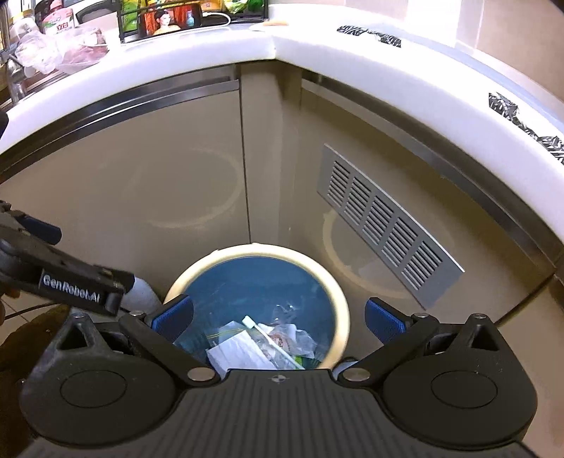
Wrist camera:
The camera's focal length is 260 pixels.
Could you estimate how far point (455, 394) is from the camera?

Approximately 0.042 m.

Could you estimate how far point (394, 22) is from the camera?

Approximately 0.432 m.

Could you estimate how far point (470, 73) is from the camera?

Approximately 0.122 m.

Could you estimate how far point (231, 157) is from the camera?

Approximately 0.388 m.

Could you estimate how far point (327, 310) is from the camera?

Approximately 0.420 m.

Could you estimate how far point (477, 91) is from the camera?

Approximately 0.116 m.

